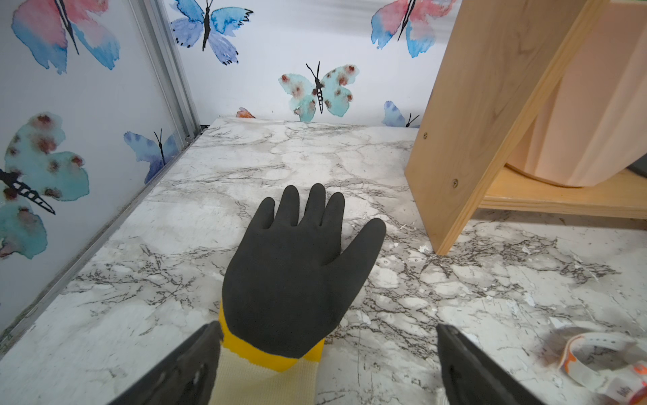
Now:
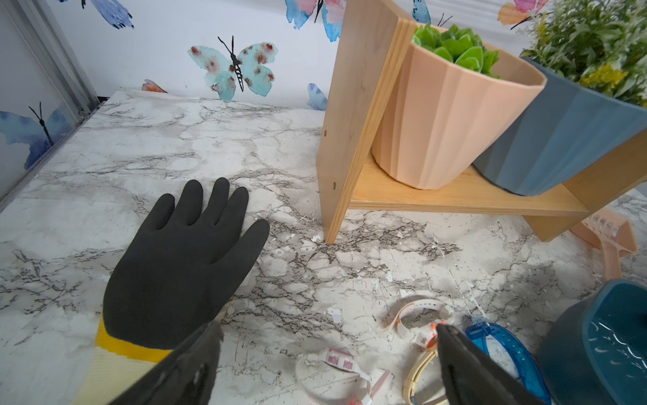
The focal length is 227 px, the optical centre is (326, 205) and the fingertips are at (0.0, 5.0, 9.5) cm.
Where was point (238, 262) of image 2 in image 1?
[358, 263]
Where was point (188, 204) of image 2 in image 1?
[290, 206]
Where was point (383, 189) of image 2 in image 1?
[518, 186]
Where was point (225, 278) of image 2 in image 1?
[346, 281]
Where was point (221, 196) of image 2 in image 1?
[320, 201]
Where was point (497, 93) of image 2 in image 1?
out of view
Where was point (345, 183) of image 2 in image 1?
[484, 173]
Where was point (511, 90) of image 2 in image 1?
out of view
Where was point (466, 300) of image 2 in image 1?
out of view
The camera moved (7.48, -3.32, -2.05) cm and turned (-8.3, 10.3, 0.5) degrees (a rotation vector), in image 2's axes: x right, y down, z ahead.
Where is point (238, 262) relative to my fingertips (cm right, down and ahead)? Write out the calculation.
Same point in image 1: (358, 263)
Lens distortion: small
Without the rotation = (358, 263) rotated by (8.3, -10.3, -0.5) degrees = (317, 228)
Parallax in x = 317 − 238 = 79 px
Pixels from centre = 317 − 326 = -9 px
Depth = (focal length × move right − pixels from centre × move ahead) ÷ parallax = (227 × 7.48 − (-9) × (-2.05)) ÷ 79 = (1697.96 − 18.45) ÷ 79 = 1679.51 ÷ 79 = 21.3 cm
Right of the camera ≈ -8.3 cm
Down from the camera ≈ 4.9 cm
Offset = (right, down, depth) − fingertips = (-8.3, 4.9, 21.3) − (0.0, 5.0, 9.5) = (-8.3, -0.1, 11.8) cm
Between the fingers? no
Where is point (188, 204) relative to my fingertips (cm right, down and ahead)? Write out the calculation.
Same point in image 1: (290, 206)
Lens distortion: small
Without the rotation = (290, 206) rotated by (8.3, -10.3, -0.5) degrees = (246, 173)
Parallax in x = 246 − 188 = 58 px
Pixels from centre = 246 − 326 = -80 px
Depth = (focal length × move right − pixels from centre × move ahead) ÷ parallax = (227 × 7.48 − (-80) × (-2.05)) ÷ 58 = (1697.96 − 164) ÷ 58 = 1533.96 ÷ 58 = 26.4 cm
Right of the camera = (x − centre x) × depth ÷ focal length = (188 − 326) × 26.4 ÷ 227 = -16.0 cm
Down from the camera = (y − centre y) × depth ÷ focal length = (204 − 205) × 26.4 ÷ 227 = -0.1 cm
Offset = (right, down, depth) − fingertips = (-16.0, -0.1, 26.4) − (0.0, 5.0, 9.5) = (-16.0, -5.1, 16.9) cm
Between the fingers? no
